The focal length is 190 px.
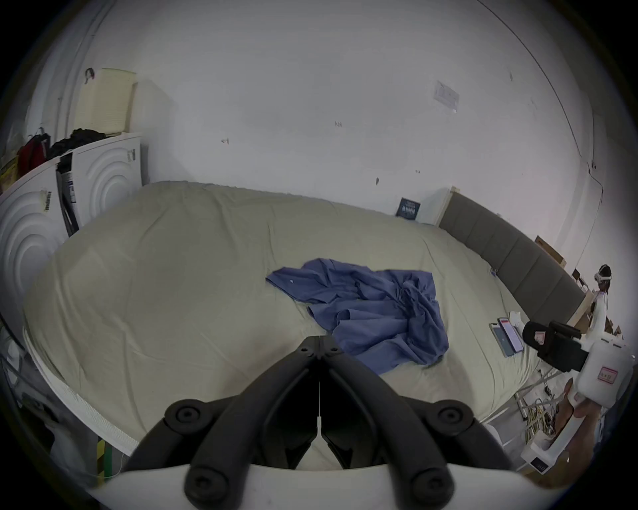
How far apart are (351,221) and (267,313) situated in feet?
2.056

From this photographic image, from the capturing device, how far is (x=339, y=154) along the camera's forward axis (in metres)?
1.021

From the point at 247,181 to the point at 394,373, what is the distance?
3.850ft

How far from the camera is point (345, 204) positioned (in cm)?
119.6

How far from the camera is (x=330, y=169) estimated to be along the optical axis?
106.6 centimetres

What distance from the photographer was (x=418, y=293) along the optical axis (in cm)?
38.6

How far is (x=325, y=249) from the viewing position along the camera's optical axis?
593 millimetres

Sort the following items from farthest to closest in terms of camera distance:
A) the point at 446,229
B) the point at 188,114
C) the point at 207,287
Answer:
the point at 446,229 → the point at 188,114 → the point at 207,287

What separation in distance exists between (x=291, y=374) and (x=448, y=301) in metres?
0.620

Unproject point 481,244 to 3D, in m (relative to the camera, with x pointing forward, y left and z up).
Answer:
(0.830, -0.946, 0.067)

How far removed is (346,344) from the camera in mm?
310

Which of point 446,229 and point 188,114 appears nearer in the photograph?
point 188,114

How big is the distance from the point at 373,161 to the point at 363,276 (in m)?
0.923

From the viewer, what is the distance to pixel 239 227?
59.0cm

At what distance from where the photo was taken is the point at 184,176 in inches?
38.09

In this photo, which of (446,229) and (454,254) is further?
(446,229)

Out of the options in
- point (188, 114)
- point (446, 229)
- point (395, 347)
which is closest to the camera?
point (395, 347)

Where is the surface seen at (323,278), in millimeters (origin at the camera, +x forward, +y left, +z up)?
(442, -9, -53)

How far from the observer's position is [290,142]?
3.142 feet

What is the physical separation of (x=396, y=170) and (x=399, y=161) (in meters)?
0.068

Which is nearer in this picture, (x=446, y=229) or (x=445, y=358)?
(x=445, y=358)

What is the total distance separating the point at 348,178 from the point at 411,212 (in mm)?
556

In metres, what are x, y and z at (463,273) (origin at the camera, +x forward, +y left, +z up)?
(0.676, -0.635, -0.078)
